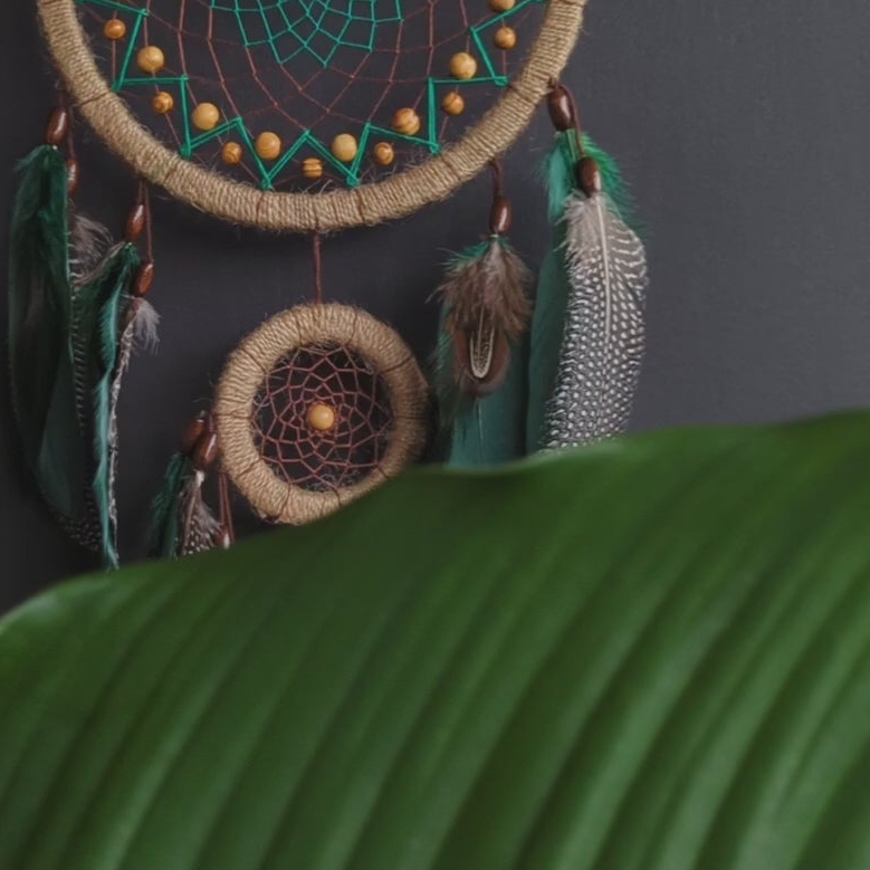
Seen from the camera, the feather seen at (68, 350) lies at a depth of 32 inches.
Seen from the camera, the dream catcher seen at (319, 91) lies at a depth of 33 inches.
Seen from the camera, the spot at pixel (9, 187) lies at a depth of 33 inches.
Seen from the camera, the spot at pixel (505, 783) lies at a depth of 13 inches.
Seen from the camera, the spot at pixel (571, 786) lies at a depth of 13 inches.
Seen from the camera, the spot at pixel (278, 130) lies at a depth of 33 inches.
